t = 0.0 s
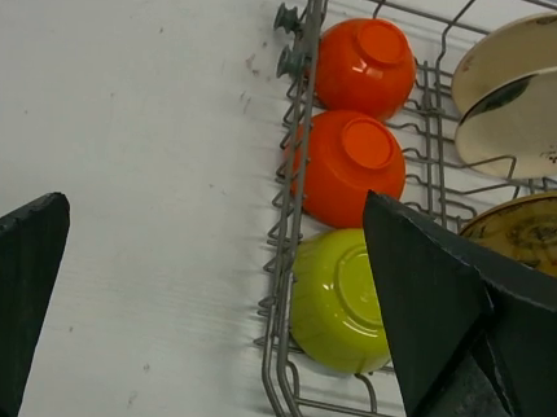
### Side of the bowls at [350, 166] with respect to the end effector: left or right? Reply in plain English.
Looks like right.

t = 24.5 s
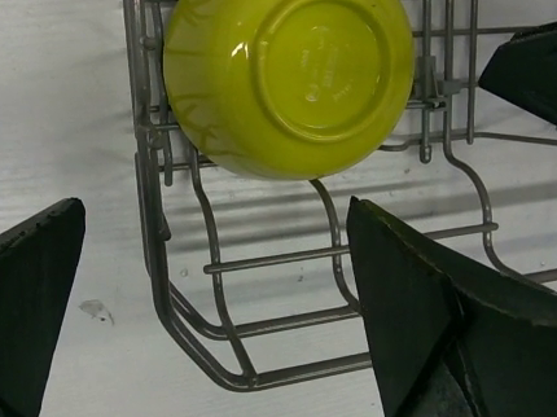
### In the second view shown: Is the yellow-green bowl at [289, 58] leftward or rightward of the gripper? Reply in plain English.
My answer: right.

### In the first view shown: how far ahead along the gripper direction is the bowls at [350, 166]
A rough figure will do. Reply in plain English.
179 millimetres or so.

